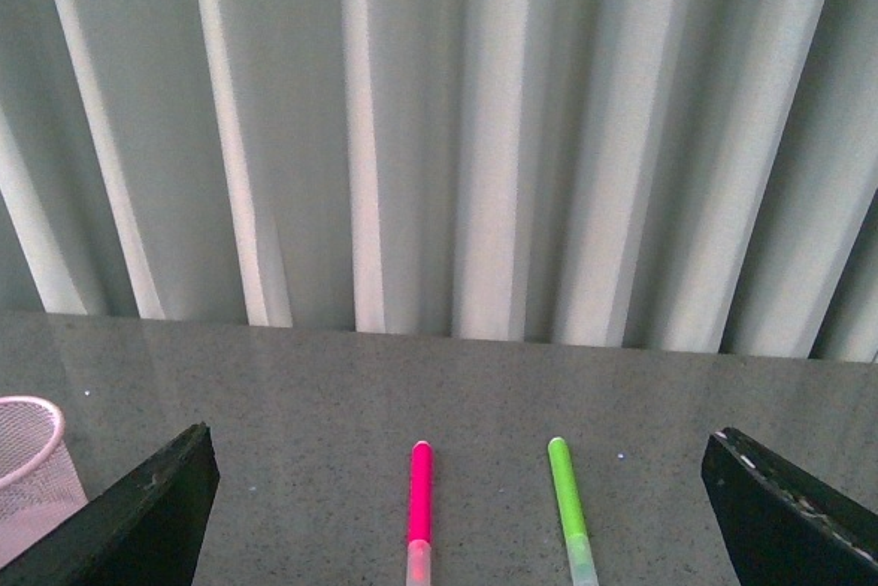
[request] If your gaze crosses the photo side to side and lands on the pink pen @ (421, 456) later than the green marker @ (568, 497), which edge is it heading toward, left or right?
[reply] Left
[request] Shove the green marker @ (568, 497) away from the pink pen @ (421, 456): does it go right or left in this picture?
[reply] Right
